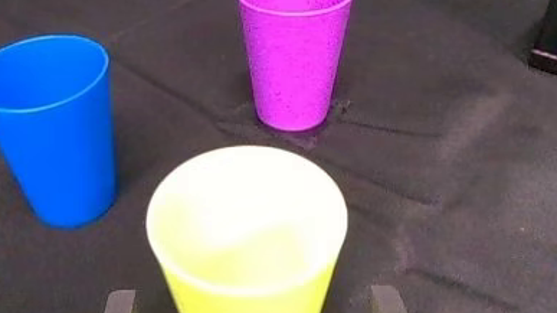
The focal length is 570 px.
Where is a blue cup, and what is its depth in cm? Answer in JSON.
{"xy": [36, 91], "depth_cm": 29.0}
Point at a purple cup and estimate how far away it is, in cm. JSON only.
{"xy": [295, 65], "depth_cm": 30.6}
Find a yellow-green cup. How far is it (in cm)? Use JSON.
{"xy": [245, 218], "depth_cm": 20.9}
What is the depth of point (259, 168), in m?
0.202
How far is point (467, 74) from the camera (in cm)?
38.0
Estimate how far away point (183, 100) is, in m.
0.373
